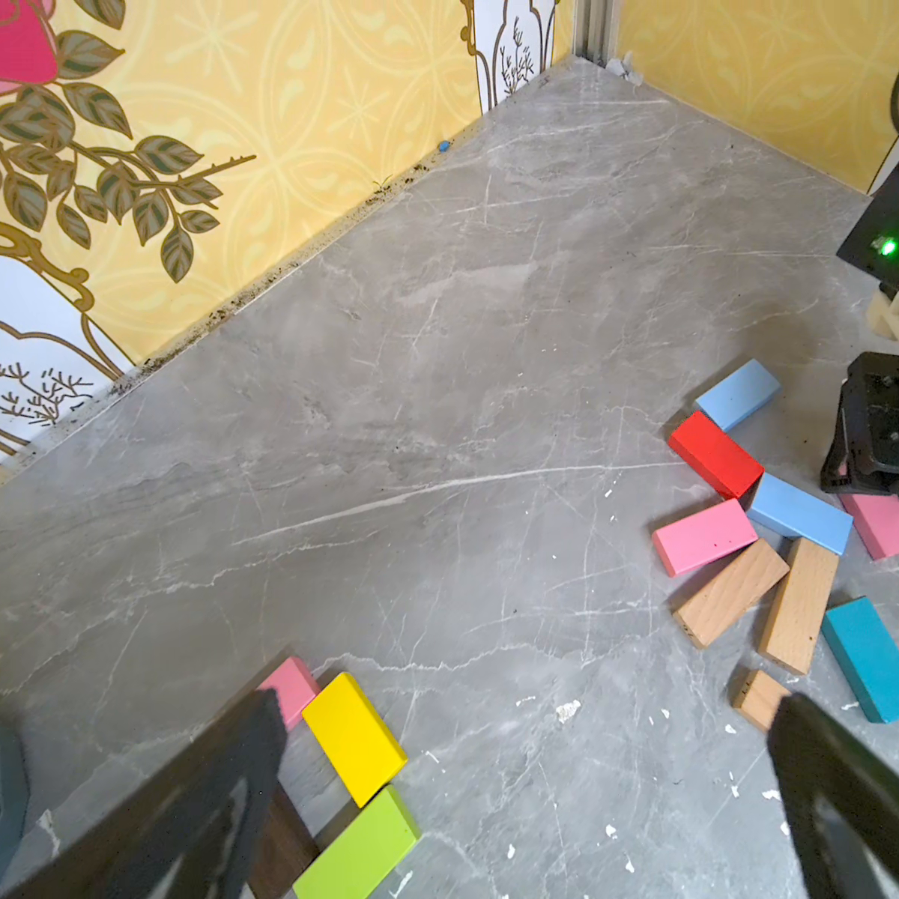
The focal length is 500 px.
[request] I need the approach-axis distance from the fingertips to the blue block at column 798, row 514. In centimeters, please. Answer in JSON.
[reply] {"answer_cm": 20.8}
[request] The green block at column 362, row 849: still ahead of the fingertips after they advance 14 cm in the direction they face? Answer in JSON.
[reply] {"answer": false}
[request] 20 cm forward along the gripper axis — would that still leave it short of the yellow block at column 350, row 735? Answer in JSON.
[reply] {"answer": false}
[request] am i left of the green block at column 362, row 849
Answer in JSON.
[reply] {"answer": false}
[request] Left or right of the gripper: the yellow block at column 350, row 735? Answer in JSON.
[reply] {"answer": "left"}
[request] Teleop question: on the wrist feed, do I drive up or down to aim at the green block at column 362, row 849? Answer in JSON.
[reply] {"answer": "down"}
